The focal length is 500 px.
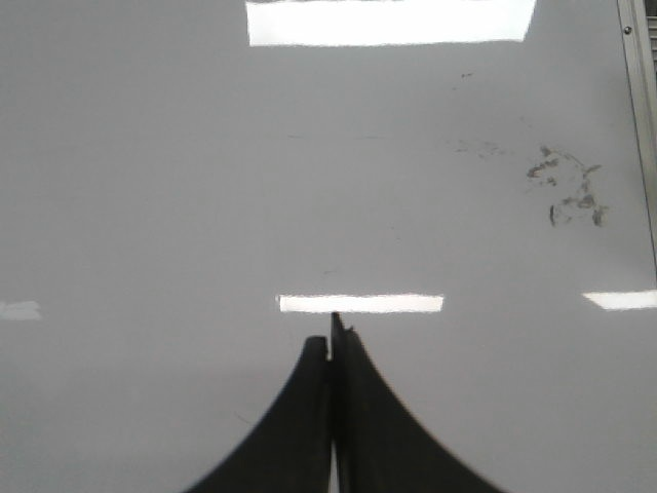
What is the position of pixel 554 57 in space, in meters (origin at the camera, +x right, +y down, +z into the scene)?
(0.171, -0.132, 0.379)

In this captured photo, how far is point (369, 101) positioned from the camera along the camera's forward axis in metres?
0.371

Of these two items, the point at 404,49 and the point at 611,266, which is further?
the point at 404,49

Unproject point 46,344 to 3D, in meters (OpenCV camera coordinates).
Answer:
(-0.182, 0.072, 0.333)

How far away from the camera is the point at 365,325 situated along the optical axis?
1.106 feet

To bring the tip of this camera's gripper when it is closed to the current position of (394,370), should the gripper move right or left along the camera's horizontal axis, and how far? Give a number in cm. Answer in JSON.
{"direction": "right", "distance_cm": 4.2}

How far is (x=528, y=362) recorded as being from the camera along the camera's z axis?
13.09 inches

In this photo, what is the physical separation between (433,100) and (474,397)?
209mm

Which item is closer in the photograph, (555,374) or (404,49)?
(555,374)

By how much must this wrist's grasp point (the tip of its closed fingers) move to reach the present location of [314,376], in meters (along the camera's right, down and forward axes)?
(-0.005, -0.006, -0.025)

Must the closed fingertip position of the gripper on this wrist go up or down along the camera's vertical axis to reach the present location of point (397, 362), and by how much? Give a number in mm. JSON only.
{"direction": "down", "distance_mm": 52}

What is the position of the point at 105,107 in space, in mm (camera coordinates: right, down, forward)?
(-159, -92, 367)

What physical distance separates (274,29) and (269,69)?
3.3cm

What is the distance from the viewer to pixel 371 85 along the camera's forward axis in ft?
1.226

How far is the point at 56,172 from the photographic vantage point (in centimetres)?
35.7

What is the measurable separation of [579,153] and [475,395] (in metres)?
0.186

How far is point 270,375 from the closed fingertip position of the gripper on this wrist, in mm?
225

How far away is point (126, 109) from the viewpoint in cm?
36.8

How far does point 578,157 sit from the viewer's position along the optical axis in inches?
14.30

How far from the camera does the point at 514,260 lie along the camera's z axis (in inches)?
13.68

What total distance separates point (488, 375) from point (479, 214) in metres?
0.108

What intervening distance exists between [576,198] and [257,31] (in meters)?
0.261

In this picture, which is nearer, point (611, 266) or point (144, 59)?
point (611, 266)

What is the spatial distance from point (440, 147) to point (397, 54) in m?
0.078

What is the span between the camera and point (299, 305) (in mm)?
340
